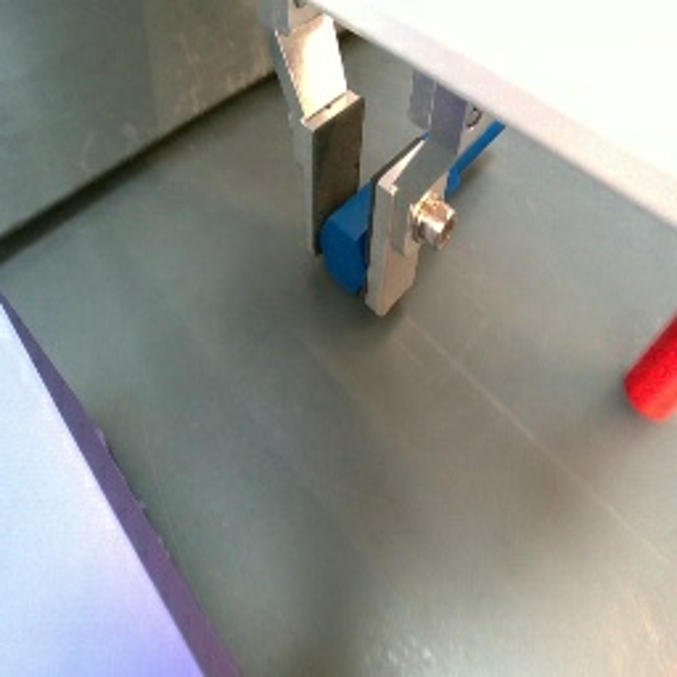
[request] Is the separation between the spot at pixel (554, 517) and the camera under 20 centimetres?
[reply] Yes.
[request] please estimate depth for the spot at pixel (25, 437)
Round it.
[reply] Roughly 7 centimetres.
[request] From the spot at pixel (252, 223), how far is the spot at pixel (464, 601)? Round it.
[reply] Roughly 13 centimetres.
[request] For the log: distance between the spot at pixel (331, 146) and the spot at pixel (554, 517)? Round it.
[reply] Roughly 11 centimetres.
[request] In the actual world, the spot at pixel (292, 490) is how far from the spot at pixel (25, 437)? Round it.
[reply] Roughly 7 centimetres.
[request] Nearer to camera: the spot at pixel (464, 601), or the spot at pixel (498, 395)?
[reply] The spot at pixel (464, 601).
